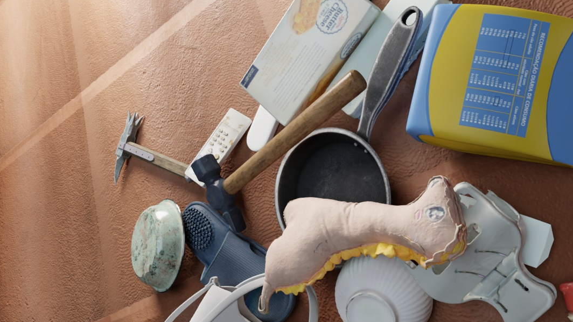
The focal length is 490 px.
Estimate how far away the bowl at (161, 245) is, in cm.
83.5
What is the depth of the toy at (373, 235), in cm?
56.2
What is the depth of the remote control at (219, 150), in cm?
81.8
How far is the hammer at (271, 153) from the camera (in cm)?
68.4
